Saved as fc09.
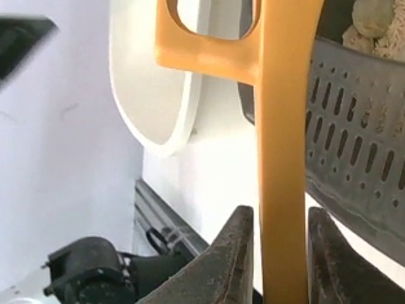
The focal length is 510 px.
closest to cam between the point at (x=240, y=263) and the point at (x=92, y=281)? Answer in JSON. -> {"answer": "point at (x=240, y=263)"}
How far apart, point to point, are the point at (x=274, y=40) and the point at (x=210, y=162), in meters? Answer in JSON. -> {"answer_m": 0.478}
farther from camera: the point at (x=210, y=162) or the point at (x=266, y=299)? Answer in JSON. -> {"answer": "point at (x=210, y=162)"}
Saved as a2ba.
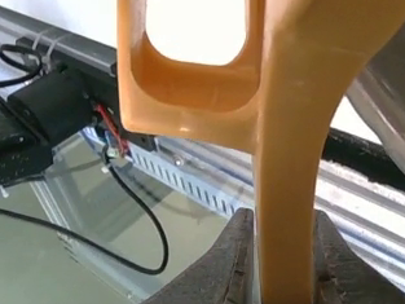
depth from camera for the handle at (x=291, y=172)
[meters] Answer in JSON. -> {"answer_m": 0.081}
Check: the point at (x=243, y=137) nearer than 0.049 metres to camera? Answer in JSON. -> {"answer": false}
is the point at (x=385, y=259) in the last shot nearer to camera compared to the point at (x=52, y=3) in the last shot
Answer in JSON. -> {"answer": true}
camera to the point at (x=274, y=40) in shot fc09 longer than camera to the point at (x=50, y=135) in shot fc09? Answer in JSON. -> {"answer": false}
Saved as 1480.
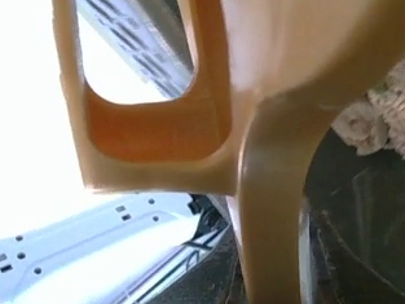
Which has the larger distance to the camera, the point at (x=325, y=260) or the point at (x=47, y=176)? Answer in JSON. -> {"answer": "point at (x=47, y=176)"}
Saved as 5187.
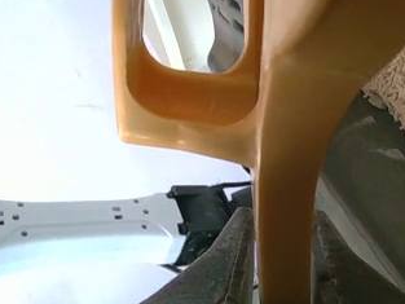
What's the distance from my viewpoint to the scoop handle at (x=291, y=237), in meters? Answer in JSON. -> {"answer_m": 0.088}
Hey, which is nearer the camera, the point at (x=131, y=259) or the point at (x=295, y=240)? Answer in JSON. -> {"answer": "point at (x=295, y=240)"}
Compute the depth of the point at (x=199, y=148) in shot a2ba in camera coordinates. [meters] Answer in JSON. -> {"answer_m": 0.447}
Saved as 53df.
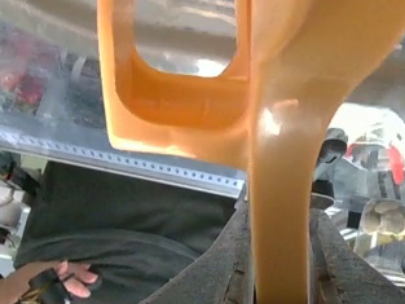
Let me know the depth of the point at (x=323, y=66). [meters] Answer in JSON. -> {"answer_m": 0.071}
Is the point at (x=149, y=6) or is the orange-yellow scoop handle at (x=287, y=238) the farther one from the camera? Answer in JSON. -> {"answer": "point at (x=149, y=6)"}
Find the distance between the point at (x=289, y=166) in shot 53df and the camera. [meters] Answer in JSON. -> {"answer_m": 0.082}
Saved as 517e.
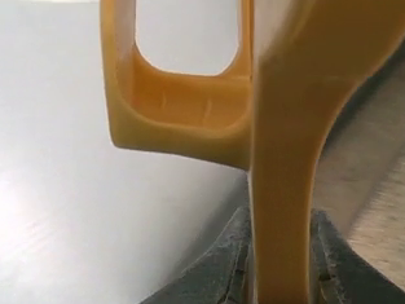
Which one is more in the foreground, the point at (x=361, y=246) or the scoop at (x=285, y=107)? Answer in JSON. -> {"answer": "scoop at (x=285, y=107)"}
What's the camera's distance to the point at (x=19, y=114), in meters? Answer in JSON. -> {"answer_m": 0.259}
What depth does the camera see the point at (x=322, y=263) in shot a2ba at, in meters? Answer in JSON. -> {"answer_m": 0.101}
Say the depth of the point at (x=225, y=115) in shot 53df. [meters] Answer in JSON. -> {"answer_m": 0.112}
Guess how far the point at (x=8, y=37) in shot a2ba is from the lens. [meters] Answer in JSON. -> {"answer_m": 0.608}
